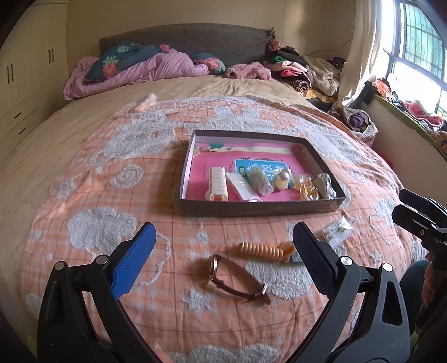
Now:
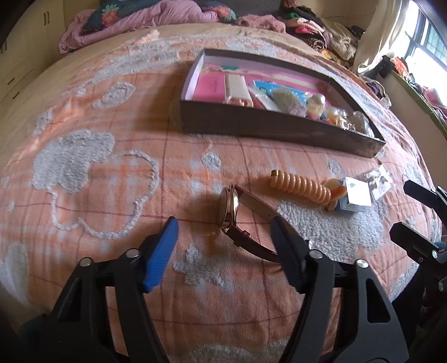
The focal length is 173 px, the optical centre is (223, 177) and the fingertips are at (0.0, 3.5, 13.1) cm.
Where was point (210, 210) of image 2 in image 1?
[202, 268]
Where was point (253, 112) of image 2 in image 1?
[227, 203]
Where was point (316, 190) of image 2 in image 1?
[271, 252]
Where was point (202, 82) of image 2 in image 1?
[194, 168]
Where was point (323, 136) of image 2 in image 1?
[283, 209]
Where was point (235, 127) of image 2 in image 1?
[217, 212]
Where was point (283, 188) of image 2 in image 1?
[248, 253]
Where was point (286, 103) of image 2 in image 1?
[258, 182]
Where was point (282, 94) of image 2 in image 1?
[255, 174]
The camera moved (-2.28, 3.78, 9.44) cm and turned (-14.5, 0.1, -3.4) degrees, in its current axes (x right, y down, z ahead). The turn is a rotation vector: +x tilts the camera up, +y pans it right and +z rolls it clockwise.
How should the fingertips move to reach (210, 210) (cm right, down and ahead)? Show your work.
In image 1: (202, 268)
Lens distortion: too large to triangulate
Depth ≈ 13.3 cm
Right of the camera = (x − centre x) × depth ÷ focal length = (210 − 223) × 13.3 ÷ 173 = -1.0 cm
Down from the camera = (y − centre y) × depth ÷ focal length = (210 − 177) × 13.3 ÷ 173 = 2.5 cm
From the fingertips = (right, down, depth) − fingertips = (-1.0, 2.5, 13.3) − (0.0, 3.5, 13.1) = (-1.0, -1.0, 0.2) cm
If I closed now, would that point be between the fingertips? yes
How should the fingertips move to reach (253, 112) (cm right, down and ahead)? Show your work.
In image 1: (227, 203)
Lens distortion: too large to triangulate
Depth ≈ 15.4 cm
Right of the camera ≈ 2.9 cm
Down from the camera ≈ -6.3 cm
From the fingertips = (right, down, depth) − fingertips = (2.9, -6.3, 15.4) − (0.0, 3.5, 13.1) = (2.9, -9.8, 2.3) cm
If I closed now, would that point be between the fingertips? no
